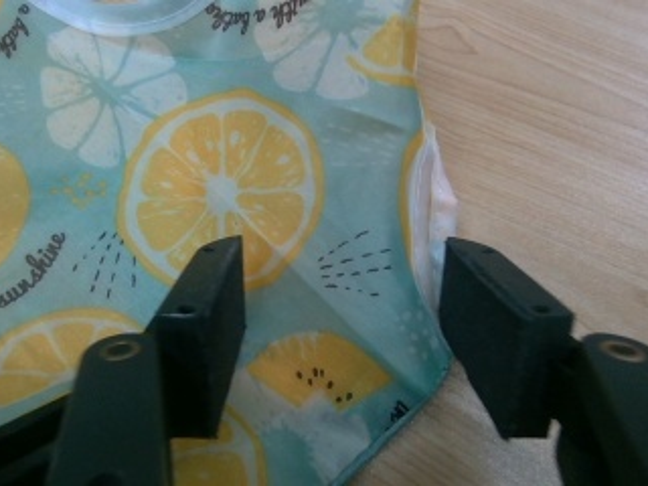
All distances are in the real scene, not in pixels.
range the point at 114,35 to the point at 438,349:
12 cm
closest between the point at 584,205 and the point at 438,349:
the point at 438,349
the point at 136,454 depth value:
5 cm
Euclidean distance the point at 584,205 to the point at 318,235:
8 cm
